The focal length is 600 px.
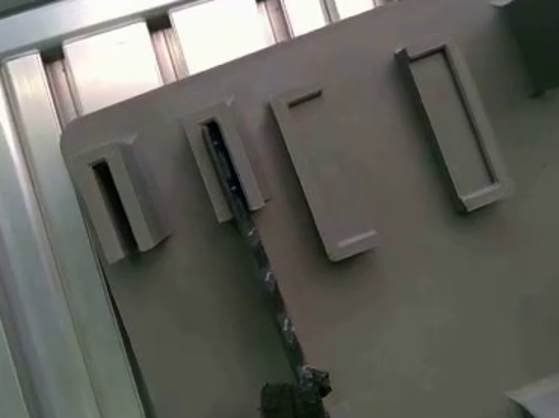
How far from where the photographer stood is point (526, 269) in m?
0.213

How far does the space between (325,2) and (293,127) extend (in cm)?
5.3

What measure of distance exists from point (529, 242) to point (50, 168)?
0.170 m

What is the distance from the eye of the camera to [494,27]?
207mm

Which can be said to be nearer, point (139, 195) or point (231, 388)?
point (139, 195)

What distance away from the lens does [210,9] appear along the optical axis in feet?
0.682

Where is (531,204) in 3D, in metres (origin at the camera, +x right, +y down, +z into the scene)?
(0.087, -0.002, 0.212)

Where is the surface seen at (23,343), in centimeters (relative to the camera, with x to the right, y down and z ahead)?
(-9.1, 4.8, 21.3)

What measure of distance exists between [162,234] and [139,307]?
2.8 cm

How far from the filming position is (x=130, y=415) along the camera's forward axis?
216 mm

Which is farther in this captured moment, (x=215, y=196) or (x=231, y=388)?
(x=231, y=388)

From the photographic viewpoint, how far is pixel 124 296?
20.7 centimetres

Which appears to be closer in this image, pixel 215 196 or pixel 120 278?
pixel 215 196

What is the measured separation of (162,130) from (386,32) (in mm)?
85

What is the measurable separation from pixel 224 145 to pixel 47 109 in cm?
7.1

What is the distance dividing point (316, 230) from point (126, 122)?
0.247 ft

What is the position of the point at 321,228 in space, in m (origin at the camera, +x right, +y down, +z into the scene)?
(0.013, 0.006, 0.197)

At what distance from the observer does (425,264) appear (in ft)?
0.694

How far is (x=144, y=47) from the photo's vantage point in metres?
0.207

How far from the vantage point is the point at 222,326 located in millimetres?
210

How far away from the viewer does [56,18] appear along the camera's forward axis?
0.673 ft
